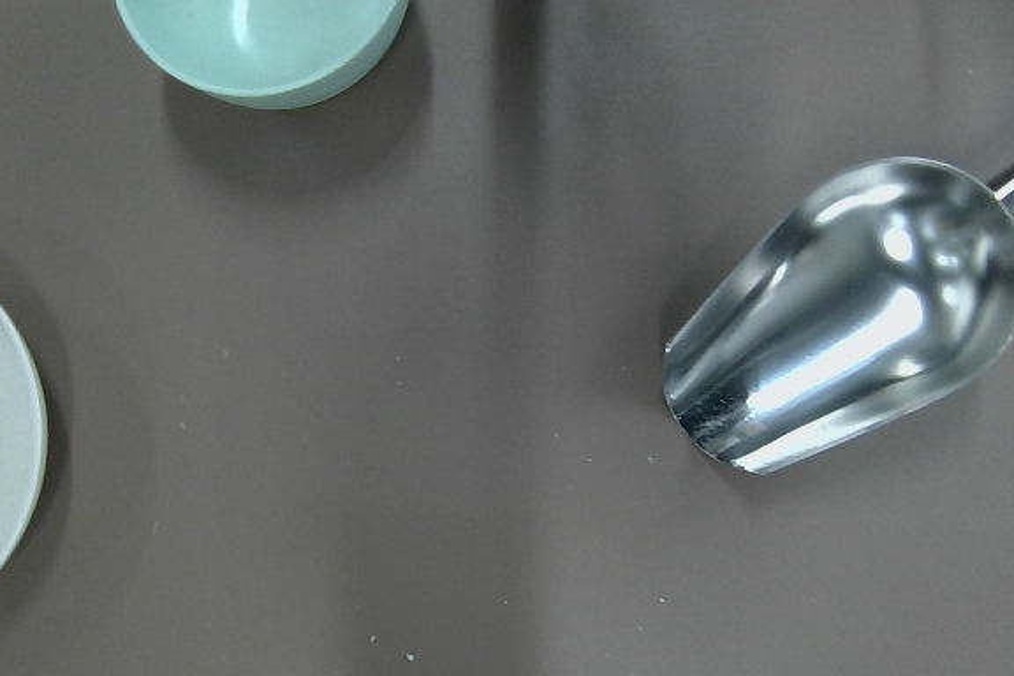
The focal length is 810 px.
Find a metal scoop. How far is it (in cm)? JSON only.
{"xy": [886, 291], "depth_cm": 33.7}
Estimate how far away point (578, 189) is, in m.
0.38
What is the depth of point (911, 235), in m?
0.34
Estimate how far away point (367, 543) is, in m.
0.38
